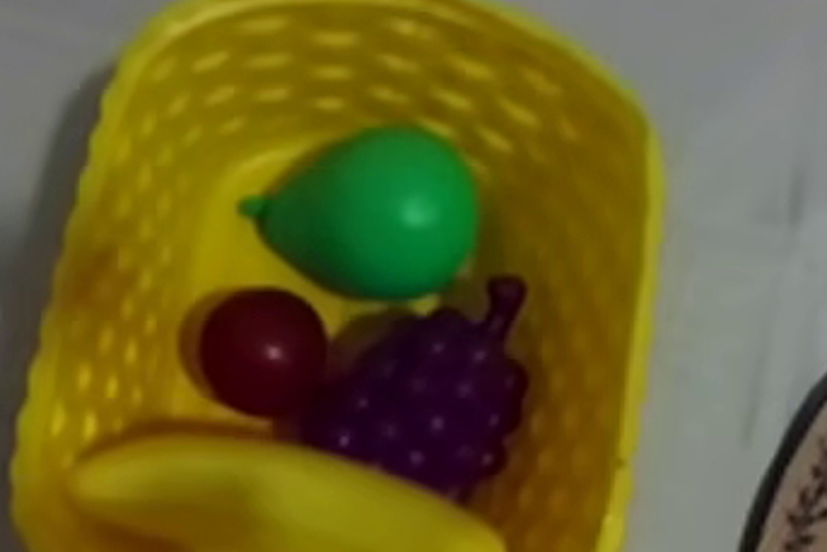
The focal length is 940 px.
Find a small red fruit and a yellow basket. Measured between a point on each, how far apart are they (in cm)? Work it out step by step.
Small red fruit: pixel (261, 350), depth ≈ 33.1 cm
Yellow basket: pixel (295, 59), depth ≈ 31.3 cm
Gap across the image ≈ 10.4 cm
Depth gap = 33.1 - 31.3 = 1.8 cm
Distance = √(gap across the image² + depth gap²) = √(10.4² + 1.8²) = 10.6 cm
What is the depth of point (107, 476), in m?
0.26
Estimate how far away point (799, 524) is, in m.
0.40
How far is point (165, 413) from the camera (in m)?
0.34
